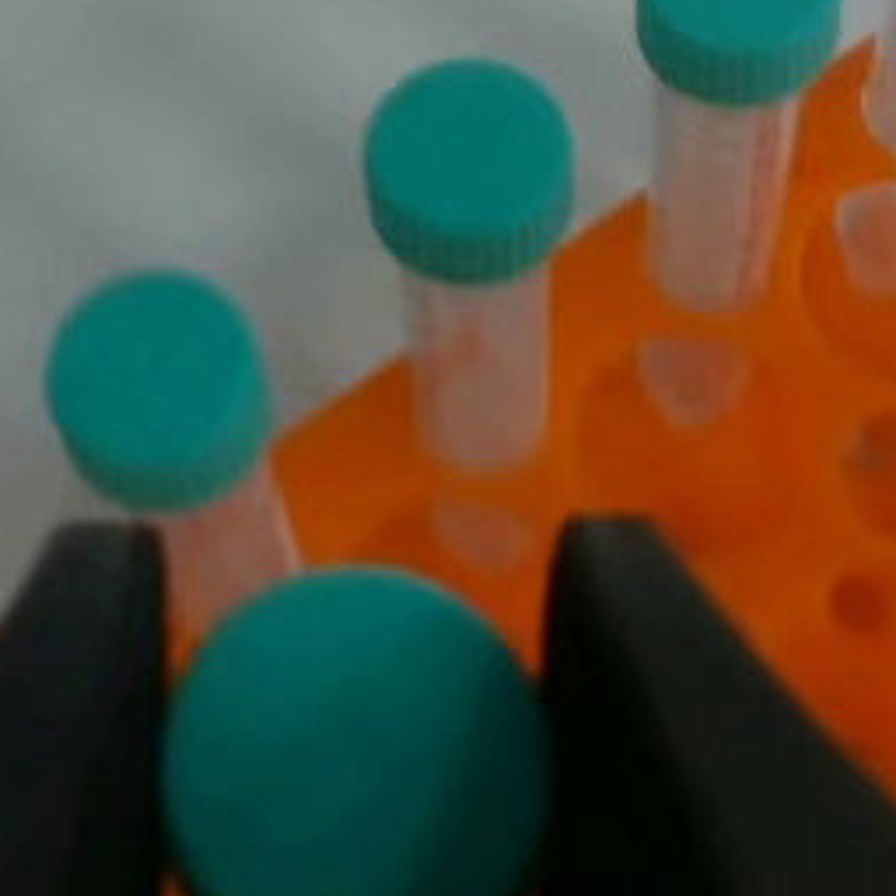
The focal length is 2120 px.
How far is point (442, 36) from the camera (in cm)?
35.4
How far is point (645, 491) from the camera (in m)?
0.262
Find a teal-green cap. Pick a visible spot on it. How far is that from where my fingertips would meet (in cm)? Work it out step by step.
Where the fingertips would meet: at (363, 674), depth ≈ 12.4 cm
Teal-green cap: at (351, 771), depth ≈ 10.7 cm
Ahead = object depth - fingertip depth = 10.7 - 12.4 = -1.7 cm
Right of the fingertips ≈ -0.1 cm
Down from the fingertips ≈ 0.1 cm
Distance = √(ahead² + right² + down²) = √((-1.7)² + (-0.1)² + 0.1²) = 1.7 cm
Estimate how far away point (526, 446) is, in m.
0.248
